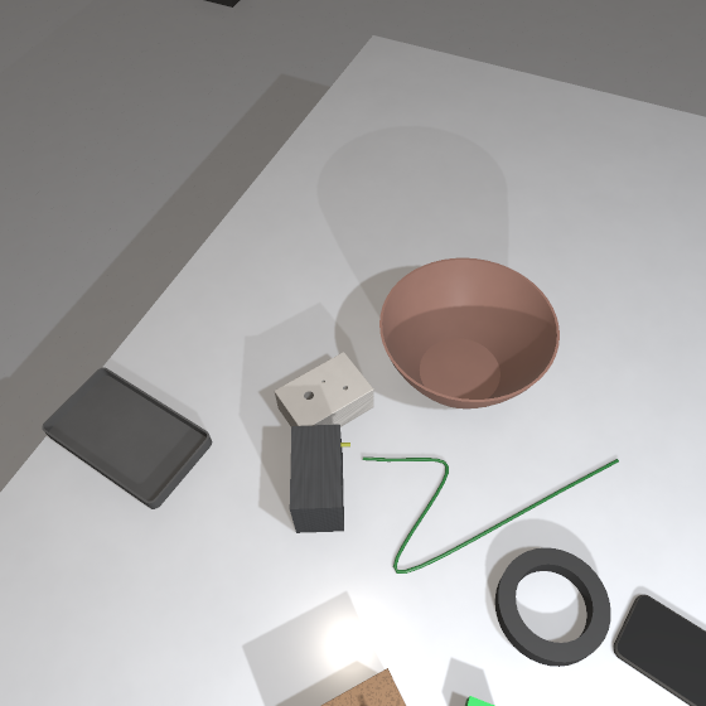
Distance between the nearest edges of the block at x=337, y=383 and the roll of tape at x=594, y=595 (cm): 24.3 cm
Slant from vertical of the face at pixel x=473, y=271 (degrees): 19°
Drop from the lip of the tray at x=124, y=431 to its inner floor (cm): 1.5 cm
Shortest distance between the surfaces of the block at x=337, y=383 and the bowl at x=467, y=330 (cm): 3.9 cm
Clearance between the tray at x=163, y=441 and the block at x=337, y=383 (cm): 8.9 cm
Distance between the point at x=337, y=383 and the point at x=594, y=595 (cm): 35.7 cm
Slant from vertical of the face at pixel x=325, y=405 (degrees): 90°
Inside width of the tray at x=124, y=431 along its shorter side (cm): 10.1 cm
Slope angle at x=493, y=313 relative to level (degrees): 62°
